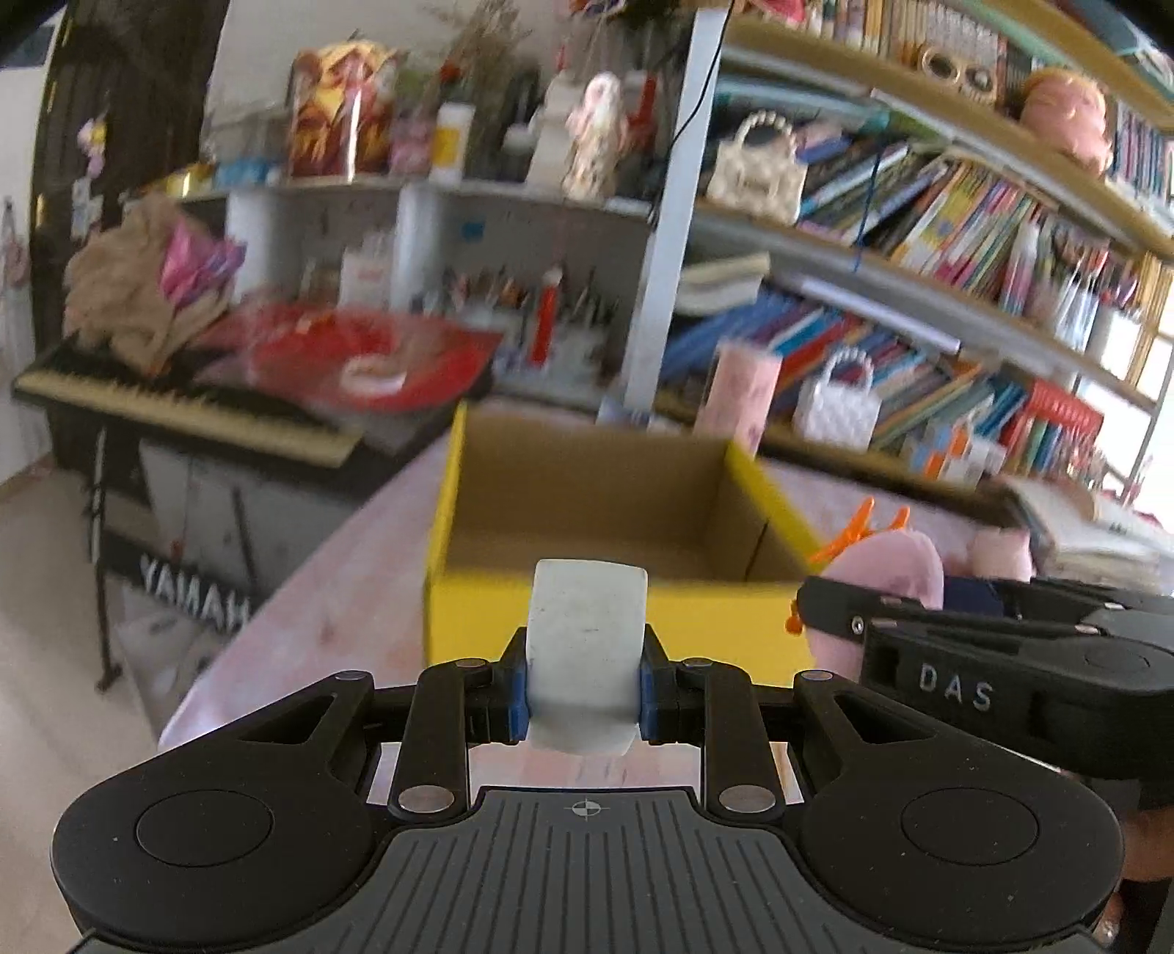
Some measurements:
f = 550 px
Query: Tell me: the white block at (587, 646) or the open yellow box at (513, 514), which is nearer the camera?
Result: the white block
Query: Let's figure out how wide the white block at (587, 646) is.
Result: approximately 2.4 cm
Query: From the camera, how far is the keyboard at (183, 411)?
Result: approximately 56.0 cm
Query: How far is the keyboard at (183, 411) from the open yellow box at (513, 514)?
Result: approximately 49.1 cm
